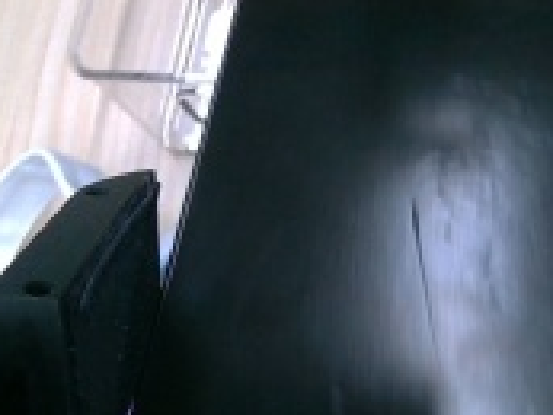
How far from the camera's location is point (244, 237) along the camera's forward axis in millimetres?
91

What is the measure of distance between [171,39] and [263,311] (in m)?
0.25

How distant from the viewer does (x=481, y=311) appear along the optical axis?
8.5 centimetres

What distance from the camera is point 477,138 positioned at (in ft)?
0.30

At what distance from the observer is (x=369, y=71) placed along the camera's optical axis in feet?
0.32

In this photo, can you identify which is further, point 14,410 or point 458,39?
point 458,39

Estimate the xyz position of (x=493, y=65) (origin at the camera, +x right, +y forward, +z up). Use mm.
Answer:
(31, 96, 20)

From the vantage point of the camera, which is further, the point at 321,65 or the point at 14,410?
the point at 321,65

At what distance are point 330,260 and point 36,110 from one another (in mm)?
271

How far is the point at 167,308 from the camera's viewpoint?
0.09m

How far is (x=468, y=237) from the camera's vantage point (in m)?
0.09

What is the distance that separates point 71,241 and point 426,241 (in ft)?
0.14

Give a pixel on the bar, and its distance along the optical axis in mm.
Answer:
(385,161), 93 mm

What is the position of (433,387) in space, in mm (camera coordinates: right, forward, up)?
(19, 83, -22)

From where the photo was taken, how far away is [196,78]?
8.89 inches

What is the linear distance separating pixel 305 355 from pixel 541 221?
35 mm

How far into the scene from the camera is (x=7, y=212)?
0.948 ft
